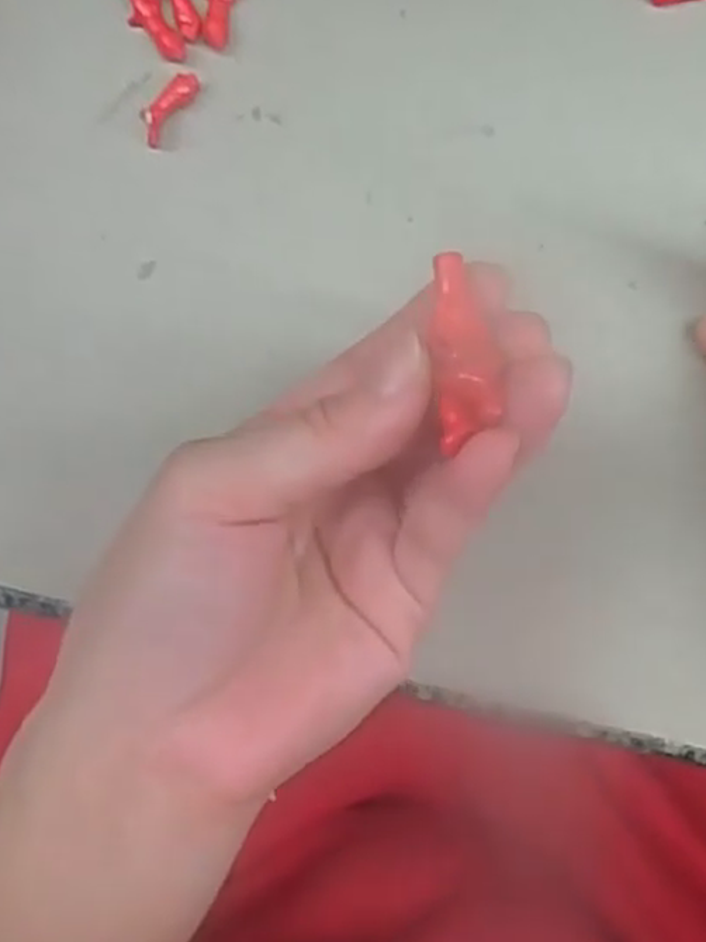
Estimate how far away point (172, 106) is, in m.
0.279
